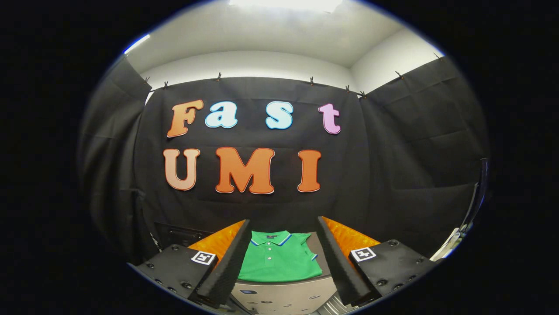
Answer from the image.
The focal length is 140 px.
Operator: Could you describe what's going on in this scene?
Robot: A fisheye view looks between two gripper fingers toward a green garment lying on a surface. Behind it hangs a black fabric backdrop with large colourful letters, and a pale ceiling with lights shows above.
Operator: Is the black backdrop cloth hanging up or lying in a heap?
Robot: The black cloth is hanging up.
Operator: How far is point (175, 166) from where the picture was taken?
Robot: about 0.878 m
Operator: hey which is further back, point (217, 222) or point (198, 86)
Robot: point (198, 86)
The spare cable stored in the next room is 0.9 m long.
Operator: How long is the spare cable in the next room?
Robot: The spare cable is 0.9 m long.
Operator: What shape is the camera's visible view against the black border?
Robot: Rounded, like a wide oval.
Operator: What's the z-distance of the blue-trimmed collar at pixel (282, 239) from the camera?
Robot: about 0.488 m
